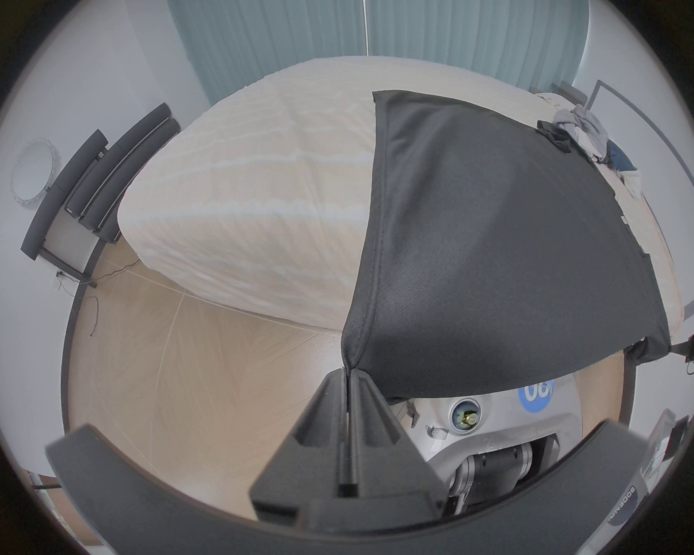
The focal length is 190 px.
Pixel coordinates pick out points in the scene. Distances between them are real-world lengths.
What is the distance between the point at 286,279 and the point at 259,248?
0.055 metres

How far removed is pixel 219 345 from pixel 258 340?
15.9 cm

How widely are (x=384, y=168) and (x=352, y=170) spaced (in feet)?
0.106

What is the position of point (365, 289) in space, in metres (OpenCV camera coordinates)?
(0.013, 0.008, 0.132)

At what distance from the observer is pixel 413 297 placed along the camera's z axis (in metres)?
0.130

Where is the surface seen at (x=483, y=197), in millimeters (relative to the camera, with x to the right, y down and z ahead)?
(128, -75, 142)

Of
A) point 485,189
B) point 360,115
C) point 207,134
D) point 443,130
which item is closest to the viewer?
point 485,189

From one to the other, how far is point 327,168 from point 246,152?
132mm

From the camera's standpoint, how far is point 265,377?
490mm

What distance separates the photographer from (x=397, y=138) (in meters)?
0.178

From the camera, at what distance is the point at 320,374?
49.1cm

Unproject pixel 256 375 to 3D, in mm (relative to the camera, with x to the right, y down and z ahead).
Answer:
(-269, 293, 494)

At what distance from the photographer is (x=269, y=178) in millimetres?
180

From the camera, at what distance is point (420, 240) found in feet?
0.468

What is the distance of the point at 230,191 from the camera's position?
0.182m

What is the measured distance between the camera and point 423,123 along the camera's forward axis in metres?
0.186

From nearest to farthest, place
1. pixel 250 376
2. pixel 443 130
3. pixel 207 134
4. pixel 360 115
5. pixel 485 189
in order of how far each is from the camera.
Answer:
pixel 485 189, pixel 443 130, pixel 360 115, pixel 207 134, pixel 250 376

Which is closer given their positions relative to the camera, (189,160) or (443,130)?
(443,130)

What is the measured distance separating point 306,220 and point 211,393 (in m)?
0.671

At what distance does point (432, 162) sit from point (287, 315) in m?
0.362

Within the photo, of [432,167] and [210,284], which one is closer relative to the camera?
[432,167]

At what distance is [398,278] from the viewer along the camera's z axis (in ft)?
0.440

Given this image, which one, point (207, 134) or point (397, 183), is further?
point (207, 134)
